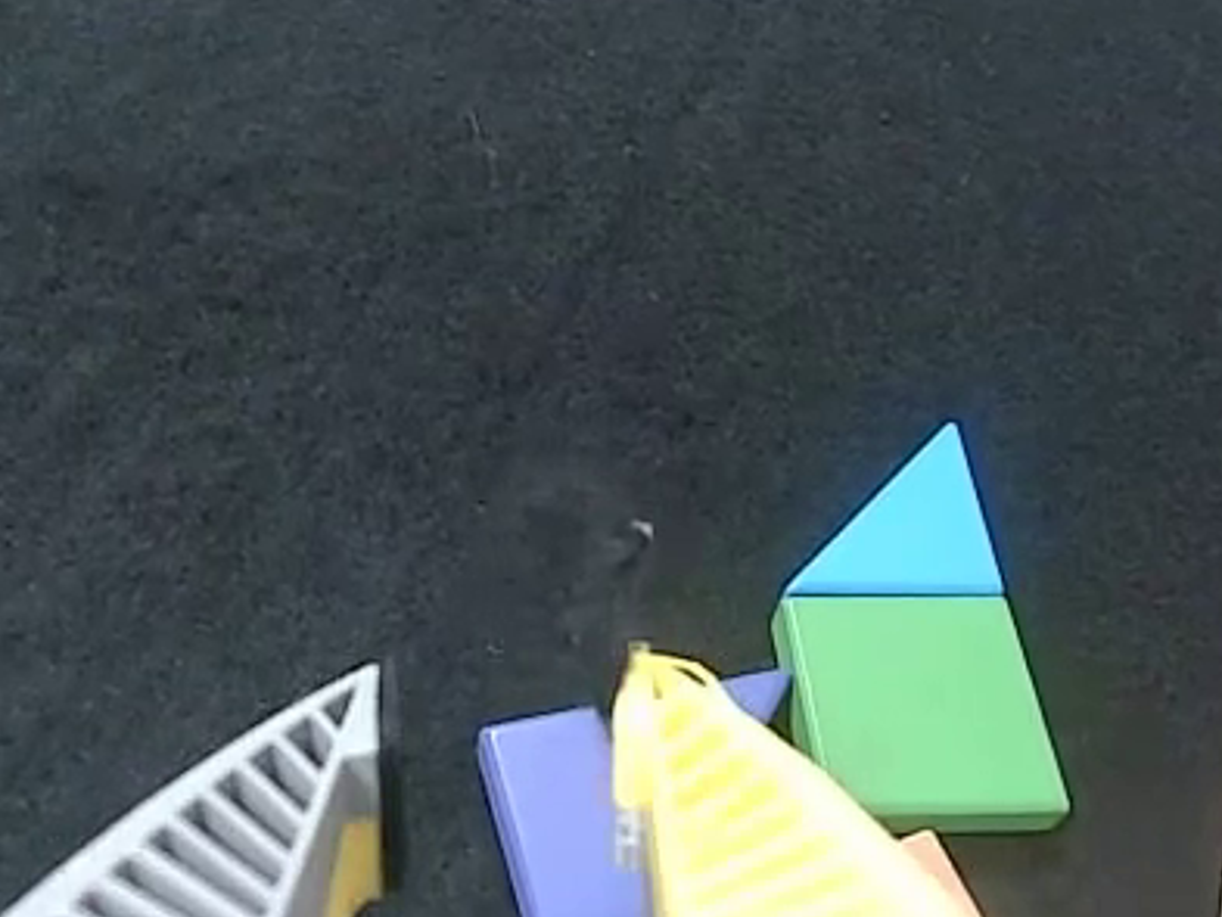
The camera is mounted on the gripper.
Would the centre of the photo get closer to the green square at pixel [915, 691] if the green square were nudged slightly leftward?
Yes

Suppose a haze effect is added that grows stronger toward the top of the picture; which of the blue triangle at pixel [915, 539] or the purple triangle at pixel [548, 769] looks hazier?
The blue triangle

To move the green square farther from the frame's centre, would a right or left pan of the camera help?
Left

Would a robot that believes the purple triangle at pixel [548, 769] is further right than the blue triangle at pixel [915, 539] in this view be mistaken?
Yes

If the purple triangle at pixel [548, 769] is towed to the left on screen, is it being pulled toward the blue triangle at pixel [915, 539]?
No

